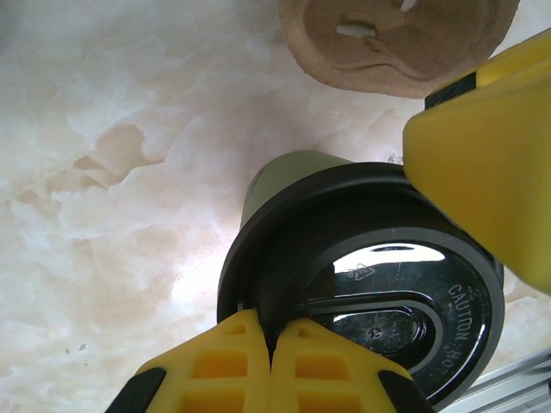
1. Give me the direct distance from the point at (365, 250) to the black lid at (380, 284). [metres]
approximately 0.012 m
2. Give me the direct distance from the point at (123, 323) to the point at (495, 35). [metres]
approximately 0.253 m
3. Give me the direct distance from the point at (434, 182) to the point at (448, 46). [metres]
approximately 0.122 m
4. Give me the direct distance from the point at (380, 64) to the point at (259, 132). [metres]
approximately 0.071 m
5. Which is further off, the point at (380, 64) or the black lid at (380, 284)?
the point at (380, 64)
